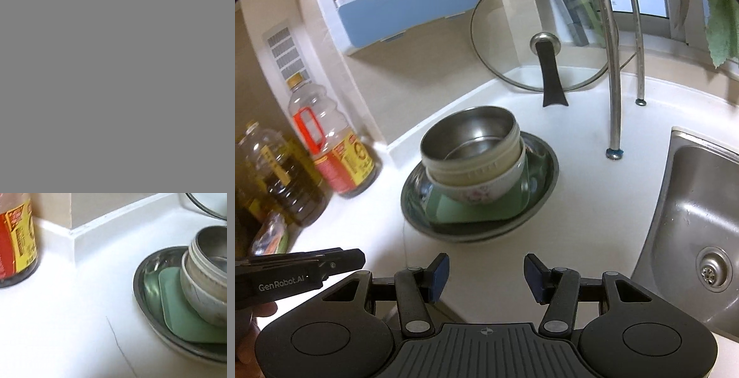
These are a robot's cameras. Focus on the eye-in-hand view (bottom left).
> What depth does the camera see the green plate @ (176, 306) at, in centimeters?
32.4
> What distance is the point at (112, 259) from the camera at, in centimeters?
44.2
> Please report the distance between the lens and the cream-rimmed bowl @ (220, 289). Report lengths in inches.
9.4
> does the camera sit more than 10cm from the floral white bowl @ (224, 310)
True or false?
true
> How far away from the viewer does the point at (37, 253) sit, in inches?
16.3
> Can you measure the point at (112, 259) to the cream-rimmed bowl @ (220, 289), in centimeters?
23.6
